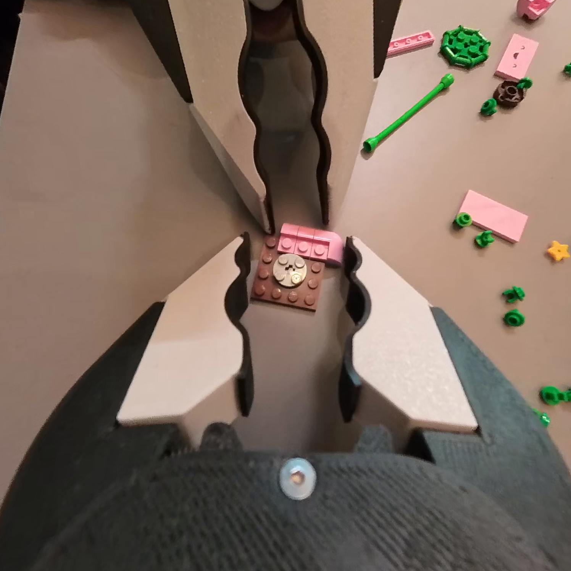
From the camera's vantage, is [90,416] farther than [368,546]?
Yes

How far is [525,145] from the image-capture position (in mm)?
161

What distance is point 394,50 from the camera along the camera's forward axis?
0.173m

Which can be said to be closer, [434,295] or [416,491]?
[416,491]

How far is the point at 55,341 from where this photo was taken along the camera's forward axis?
150mm

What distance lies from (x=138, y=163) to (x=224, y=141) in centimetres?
7.2

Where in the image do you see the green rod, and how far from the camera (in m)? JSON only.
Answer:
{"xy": [408, 112], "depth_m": 0.164}

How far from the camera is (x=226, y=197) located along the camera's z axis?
0.162 metres

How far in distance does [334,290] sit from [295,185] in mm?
60

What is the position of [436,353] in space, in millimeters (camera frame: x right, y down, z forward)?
(38, 17, 76)

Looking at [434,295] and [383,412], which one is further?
[434,295]

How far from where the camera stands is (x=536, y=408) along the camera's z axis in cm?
13.6

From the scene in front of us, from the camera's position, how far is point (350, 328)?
14.6 centimetres

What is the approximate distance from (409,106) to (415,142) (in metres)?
0.024

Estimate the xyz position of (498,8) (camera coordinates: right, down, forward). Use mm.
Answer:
(137, -179, 180)

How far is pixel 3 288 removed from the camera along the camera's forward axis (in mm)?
156

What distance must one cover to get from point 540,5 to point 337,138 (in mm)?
183

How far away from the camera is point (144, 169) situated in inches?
6.55
